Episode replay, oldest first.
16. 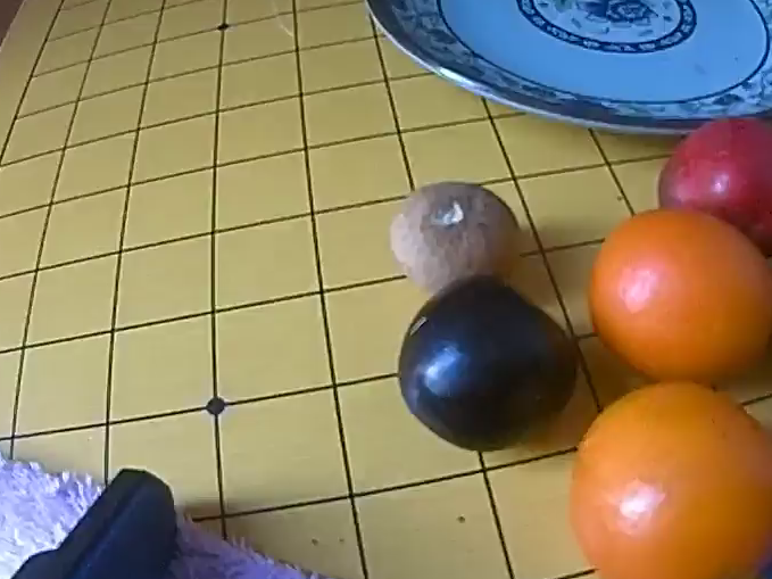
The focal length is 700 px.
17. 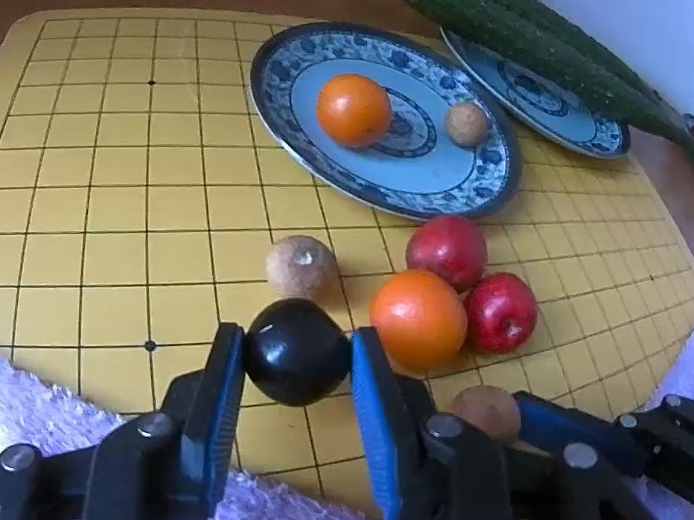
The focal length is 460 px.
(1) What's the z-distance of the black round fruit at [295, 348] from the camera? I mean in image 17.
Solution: 11.1 centimeters
